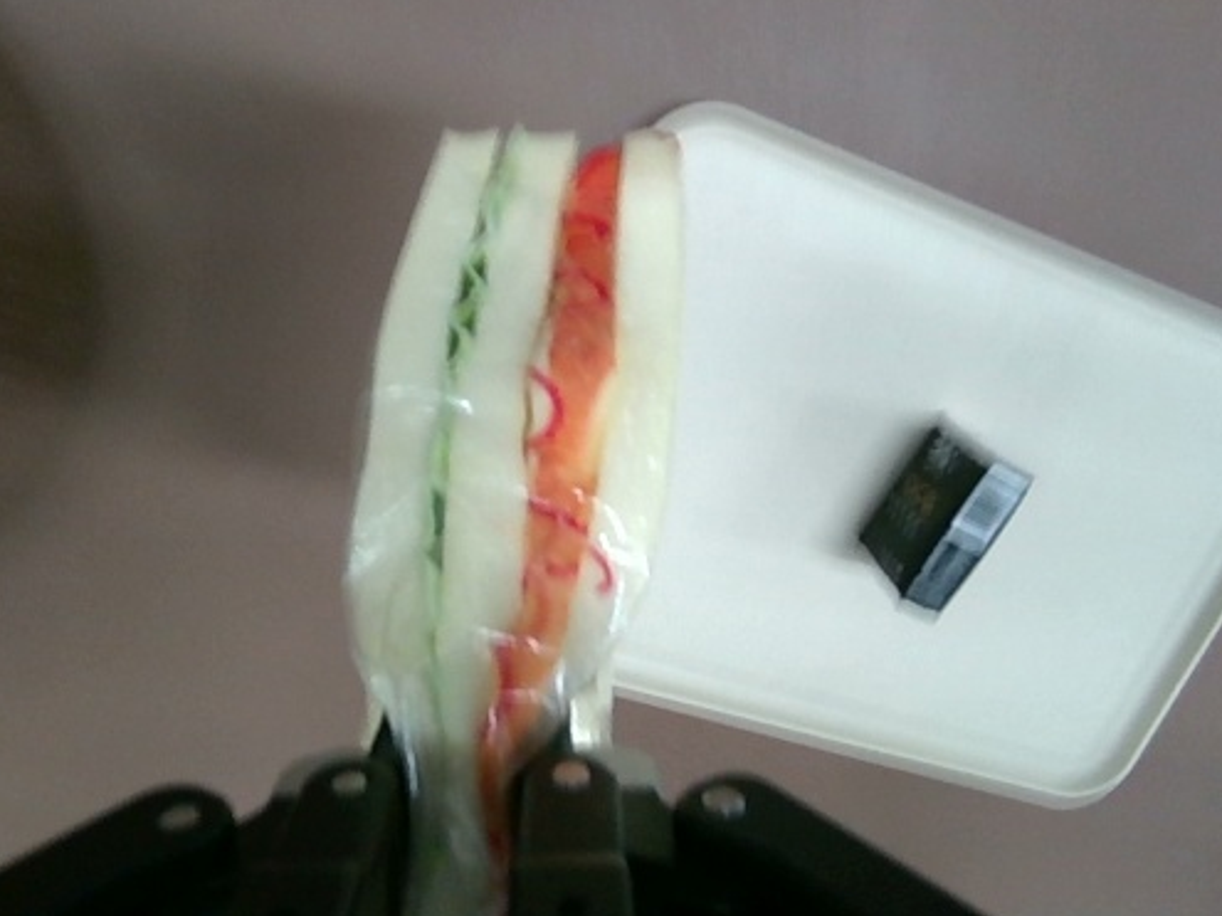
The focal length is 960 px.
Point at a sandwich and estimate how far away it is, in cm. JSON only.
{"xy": [524, 462], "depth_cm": 13.3}
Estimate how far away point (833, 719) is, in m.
0.50
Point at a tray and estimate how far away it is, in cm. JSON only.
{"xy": [803, 339], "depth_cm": 43.2}
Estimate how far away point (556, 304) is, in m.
0.14
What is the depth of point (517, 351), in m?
0.14
